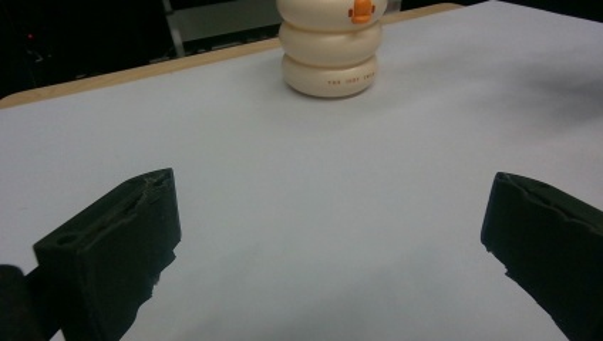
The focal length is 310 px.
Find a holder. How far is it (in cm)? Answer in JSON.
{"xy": [330, 53], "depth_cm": 27.8}
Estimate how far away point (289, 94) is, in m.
0.324
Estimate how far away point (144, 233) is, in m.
0.070
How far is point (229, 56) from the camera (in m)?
0.445
